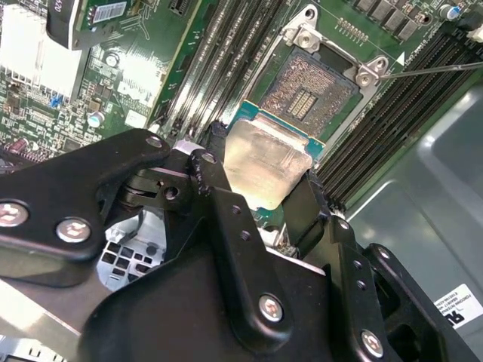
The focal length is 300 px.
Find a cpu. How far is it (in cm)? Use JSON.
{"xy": [265, 160], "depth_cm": 14.2}
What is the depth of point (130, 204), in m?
0.098
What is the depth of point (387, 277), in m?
0.102
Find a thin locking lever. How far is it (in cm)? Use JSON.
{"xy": [431, 70], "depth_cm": 18.4}
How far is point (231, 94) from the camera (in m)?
0.199
